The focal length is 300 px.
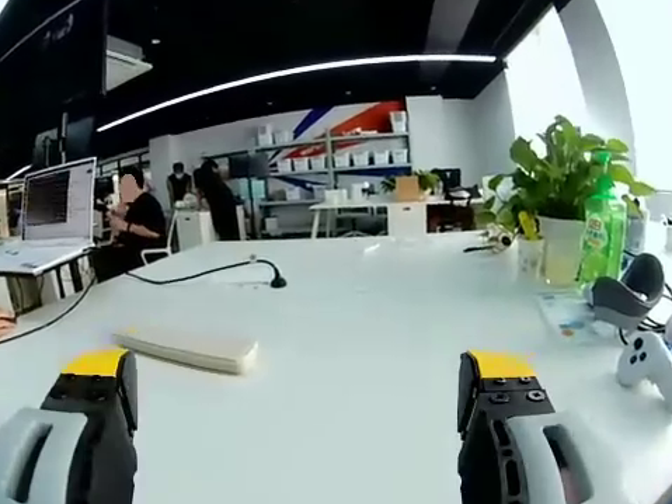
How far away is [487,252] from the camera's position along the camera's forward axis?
0.803 metres

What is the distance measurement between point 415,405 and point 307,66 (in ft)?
12.579

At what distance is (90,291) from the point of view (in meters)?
0.578

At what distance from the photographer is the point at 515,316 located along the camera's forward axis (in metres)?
0.413

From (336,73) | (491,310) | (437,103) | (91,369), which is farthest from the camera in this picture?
(437,103)

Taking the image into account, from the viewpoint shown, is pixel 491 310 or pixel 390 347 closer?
pixel 390 347

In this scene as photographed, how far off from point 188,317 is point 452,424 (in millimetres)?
453

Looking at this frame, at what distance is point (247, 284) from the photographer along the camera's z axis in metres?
0.671

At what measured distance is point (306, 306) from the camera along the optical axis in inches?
21.24

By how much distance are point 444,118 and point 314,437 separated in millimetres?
5188

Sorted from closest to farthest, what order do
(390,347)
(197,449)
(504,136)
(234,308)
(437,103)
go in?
(197,449) < (390,347) < (234,308) < (504,136) < (437,103)

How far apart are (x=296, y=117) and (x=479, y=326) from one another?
5.241m

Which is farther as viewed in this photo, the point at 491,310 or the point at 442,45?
the point at 442,45

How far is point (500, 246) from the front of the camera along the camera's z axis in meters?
0.806

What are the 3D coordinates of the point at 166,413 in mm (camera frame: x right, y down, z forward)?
(-170, 177, 241)

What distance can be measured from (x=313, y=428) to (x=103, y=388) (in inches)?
8.75

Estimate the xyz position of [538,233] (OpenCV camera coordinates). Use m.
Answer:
(0.454, -0.027, 0.549)

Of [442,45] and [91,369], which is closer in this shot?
[91,369]

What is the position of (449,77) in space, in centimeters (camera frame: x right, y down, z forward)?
(198.1, -278.6, 402.7)

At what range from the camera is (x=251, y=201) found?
155.20 inches

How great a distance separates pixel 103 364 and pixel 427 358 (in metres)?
0.348

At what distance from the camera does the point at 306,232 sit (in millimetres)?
5067

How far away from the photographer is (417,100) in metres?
4.436
